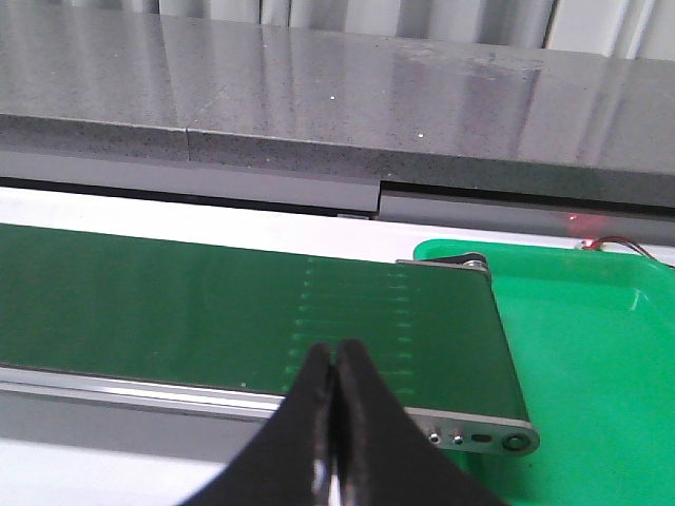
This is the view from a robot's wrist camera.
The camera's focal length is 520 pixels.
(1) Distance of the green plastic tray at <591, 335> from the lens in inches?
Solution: approx. 18.4 inches
